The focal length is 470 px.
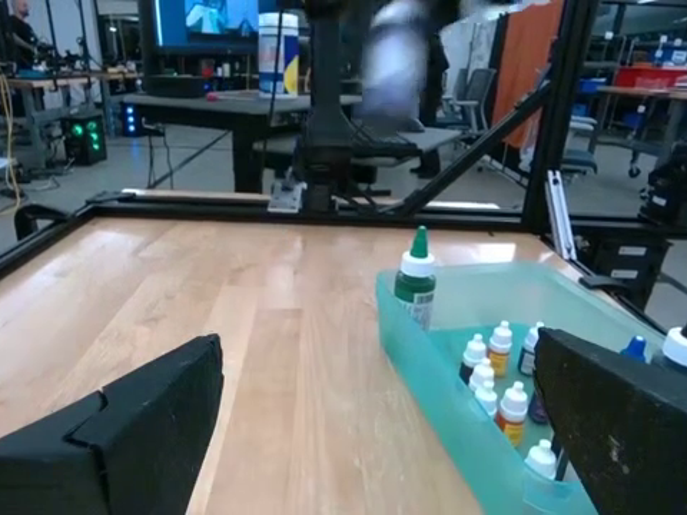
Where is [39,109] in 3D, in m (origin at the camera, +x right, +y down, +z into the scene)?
(-2.386, -1.161, 3.550)

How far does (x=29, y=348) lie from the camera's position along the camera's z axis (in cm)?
40.1

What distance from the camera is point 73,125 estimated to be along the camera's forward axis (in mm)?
3798

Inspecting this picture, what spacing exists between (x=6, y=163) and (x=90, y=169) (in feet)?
1.91

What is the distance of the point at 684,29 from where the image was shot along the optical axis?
423.6 centimetres

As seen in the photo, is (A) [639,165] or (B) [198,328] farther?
(A) [639,165]

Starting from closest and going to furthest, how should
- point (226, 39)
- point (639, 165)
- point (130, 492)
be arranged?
point (130, 492) → point (226, 39) → point (639, 165)

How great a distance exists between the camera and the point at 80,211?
715mm

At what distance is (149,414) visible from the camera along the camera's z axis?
70 millimetres

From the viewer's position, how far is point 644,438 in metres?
0.07

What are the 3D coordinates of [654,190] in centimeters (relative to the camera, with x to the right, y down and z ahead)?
(52.5, -11.2, 79.0)

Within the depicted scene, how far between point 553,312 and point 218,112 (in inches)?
35.23

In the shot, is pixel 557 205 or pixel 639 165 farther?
pixel 639 165

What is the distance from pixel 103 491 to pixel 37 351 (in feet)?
1.37

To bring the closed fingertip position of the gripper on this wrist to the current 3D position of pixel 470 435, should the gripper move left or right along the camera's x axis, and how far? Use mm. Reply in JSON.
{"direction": "right", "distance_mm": 70}

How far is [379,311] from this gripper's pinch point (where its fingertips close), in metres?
0.32

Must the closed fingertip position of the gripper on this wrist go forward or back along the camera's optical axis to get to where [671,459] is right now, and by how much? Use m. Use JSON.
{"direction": "back", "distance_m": 0.042}

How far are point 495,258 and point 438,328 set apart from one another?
0.26 m

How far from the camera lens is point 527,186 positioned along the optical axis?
77.8cm

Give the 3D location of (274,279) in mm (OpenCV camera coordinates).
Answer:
(-84, 27, 561)

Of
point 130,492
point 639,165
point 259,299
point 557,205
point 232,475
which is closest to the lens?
point 130,492

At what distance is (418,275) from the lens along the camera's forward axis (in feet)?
1.30

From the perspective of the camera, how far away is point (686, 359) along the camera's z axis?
29.3cm

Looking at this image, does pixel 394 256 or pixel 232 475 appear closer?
pixel 232 475

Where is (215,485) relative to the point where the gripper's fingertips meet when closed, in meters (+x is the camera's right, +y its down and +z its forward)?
(-0.087, 0.122, 0.173)

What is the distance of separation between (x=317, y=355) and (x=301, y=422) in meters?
0.09

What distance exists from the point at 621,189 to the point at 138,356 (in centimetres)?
385.2
